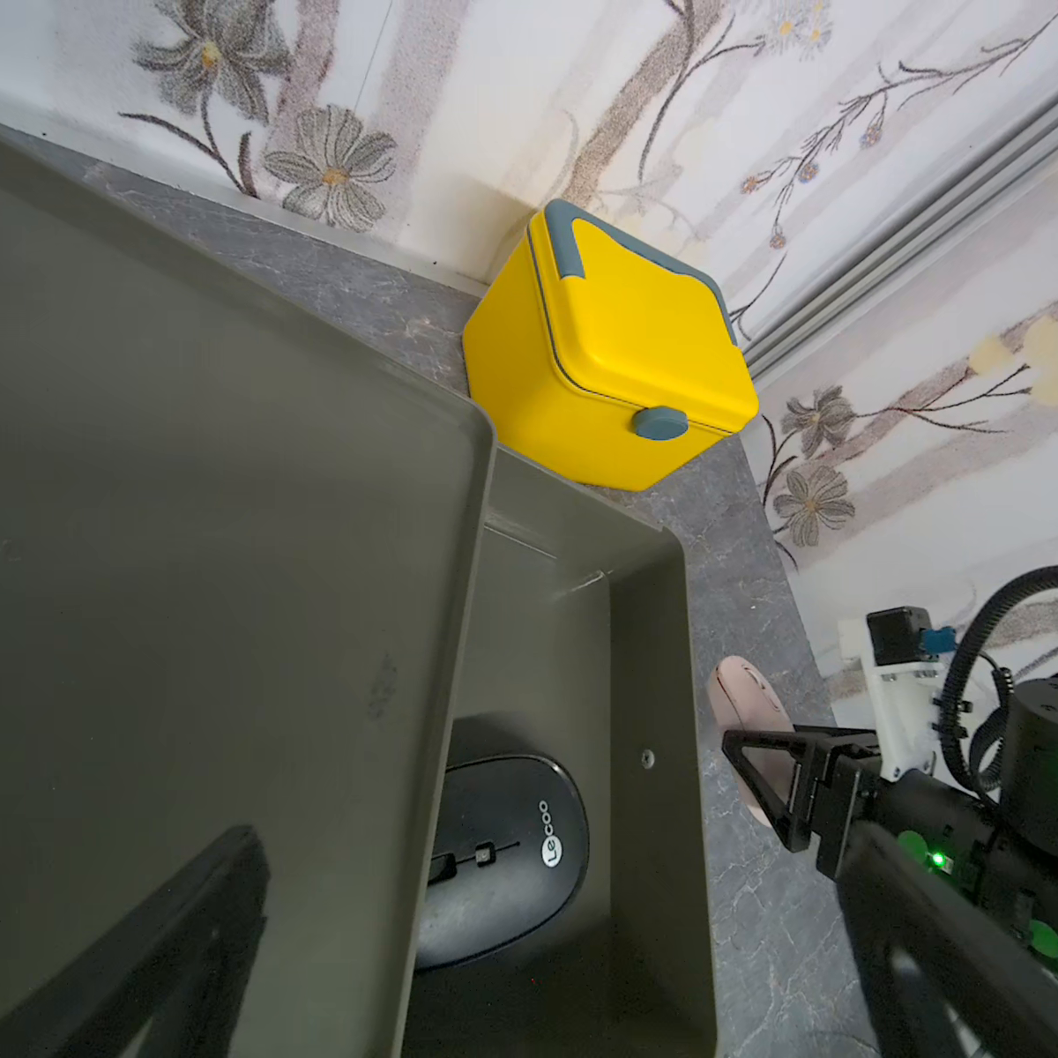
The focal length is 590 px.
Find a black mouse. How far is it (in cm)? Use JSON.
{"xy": [507, 868], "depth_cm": 20.3}
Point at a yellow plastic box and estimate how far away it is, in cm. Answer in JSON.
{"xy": [607, 365], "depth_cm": 41.7}
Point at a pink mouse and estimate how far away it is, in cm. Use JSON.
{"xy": [748, 707], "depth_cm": 59.9}
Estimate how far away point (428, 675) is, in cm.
17.8
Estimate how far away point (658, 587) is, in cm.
29.7
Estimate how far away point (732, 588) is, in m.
0.664
